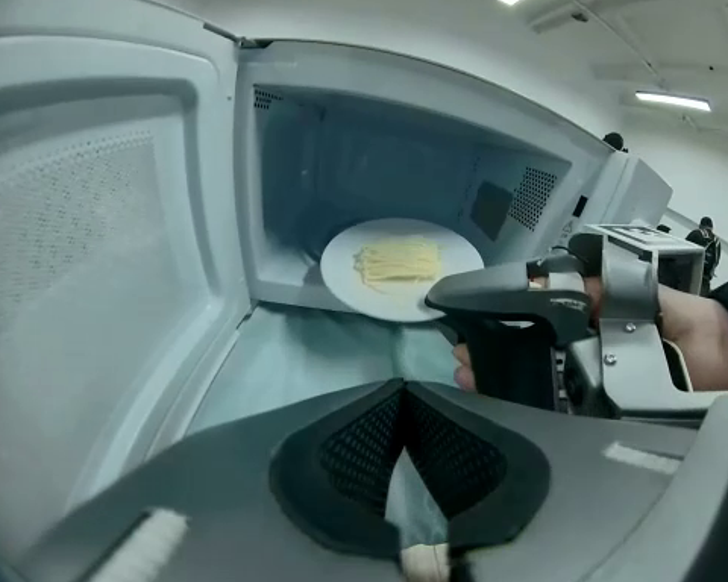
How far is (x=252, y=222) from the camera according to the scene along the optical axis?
19.7 centimetres

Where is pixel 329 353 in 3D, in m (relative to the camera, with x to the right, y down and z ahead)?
(-0.035, 0.063, 0.229)

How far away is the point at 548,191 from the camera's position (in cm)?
16.3

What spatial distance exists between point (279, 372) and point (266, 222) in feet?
0.488

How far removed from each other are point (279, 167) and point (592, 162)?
31.9cm

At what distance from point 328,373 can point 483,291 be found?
15.8 cm

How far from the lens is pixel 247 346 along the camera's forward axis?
221 millimetres

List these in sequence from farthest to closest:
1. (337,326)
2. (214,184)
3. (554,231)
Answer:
(337,326) → (554,231) → (214,184)

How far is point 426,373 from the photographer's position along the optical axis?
8.61 inches

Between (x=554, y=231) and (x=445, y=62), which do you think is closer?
(x=445, y=62)

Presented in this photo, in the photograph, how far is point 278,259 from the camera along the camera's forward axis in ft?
0.838

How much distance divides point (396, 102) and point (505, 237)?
0.202m

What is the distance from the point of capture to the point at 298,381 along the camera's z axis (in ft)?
0.672

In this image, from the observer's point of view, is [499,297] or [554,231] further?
[554,231]

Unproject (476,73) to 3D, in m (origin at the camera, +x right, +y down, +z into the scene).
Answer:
(0.075, -0.156, 0.107)

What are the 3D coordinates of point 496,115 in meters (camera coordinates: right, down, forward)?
(0.095, -0.130, 0.122)

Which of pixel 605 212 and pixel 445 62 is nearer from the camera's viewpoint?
pixel 445 62

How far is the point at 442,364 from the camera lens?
8.95 inches

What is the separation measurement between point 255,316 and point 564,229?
13.24 inches

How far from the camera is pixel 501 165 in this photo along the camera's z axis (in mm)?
248

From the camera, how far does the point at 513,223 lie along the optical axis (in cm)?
22.4

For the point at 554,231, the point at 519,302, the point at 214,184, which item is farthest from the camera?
the point at 554,231

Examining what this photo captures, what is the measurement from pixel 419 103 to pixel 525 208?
0.538 feet
